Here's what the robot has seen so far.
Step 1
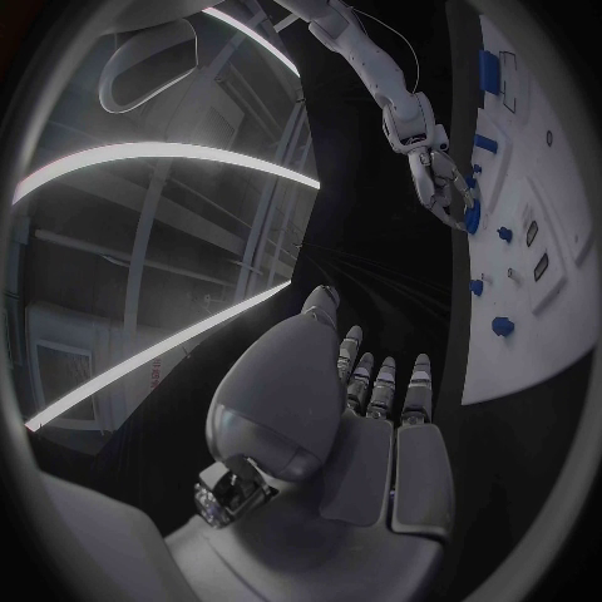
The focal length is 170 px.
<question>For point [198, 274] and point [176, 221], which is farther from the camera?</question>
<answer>Point [198, 274] is the farther one.</answer>
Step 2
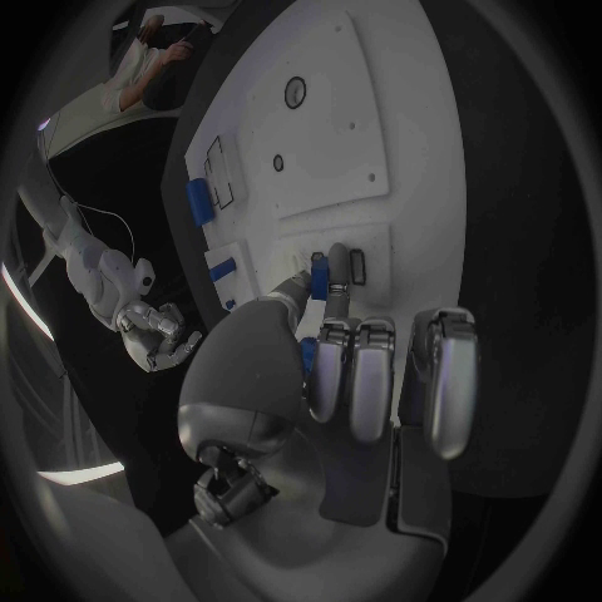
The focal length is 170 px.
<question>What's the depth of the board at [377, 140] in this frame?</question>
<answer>About 8 centimetres from the camera.</answer>
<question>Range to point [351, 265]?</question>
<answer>Depth: 13 centimetres.</answer>
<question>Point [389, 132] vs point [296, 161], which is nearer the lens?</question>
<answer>The nearer one is point [389, 132].</answer>
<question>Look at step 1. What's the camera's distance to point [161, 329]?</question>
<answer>Depth: 186 centimetres.</answer>
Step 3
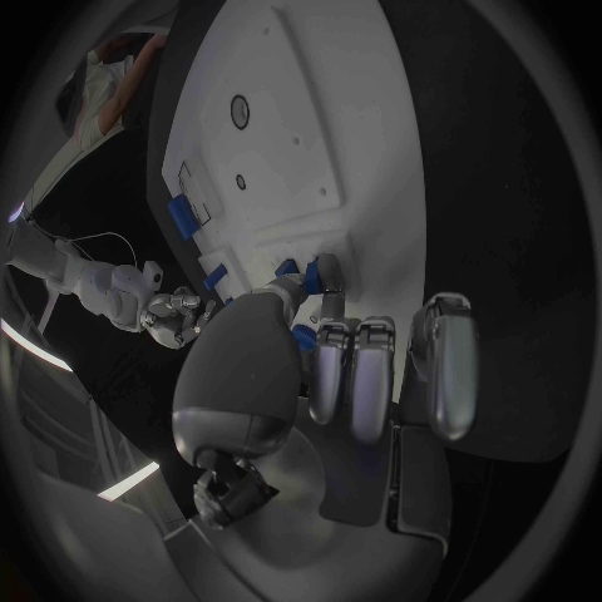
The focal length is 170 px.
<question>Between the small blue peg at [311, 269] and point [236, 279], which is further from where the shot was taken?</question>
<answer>That would be point [236, 279].</answer>
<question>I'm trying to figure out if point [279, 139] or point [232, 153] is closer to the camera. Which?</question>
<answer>I'd say point [279, 139].</answer>
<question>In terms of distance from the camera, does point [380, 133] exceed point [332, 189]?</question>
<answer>no</answer>
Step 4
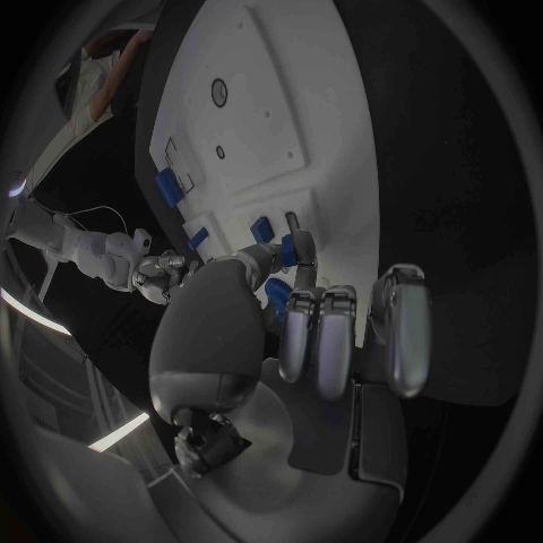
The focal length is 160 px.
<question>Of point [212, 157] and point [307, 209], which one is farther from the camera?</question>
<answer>I think point [212, 157].</answer>
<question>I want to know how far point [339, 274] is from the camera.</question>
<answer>Around 15 centimetres.</answer>
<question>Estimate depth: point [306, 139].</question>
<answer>Estimated at 9 centimetres.</answer>
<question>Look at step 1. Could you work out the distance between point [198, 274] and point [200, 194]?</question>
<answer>approx 86 centimetres</answer>
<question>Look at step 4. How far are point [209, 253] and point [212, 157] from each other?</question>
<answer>Around 19 centimetres.</answer>
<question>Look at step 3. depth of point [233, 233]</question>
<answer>20 centimetres.</answer>
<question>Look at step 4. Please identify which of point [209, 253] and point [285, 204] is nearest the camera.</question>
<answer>Point [285, 204], it seems.</answer>
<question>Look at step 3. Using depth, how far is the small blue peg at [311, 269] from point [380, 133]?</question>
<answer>That's roughly 8 centimetres.</answer>
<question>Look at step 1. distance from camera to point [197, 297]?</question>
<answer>That's 212 centimetres.</answer>
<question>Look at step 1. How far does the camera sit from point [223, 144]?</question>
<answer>Roughly 187 centimetres.</answer>
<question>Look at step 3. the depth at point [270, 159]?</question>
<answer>Depth: 10 centimetres.</answer>
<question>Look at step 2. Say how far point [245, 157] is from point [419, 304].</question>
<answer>It's about 20 centimetres.</answer>
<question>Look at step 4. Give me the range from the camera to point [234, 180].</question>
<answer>Close to 15 centimetres.</answer>
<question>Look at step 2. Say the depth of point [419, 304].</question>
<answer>11 centimetres, roughly.</answer>
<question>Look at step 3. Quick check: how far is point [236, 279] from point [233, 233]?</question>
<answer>Somewhere around 6 centimetres.</answer>
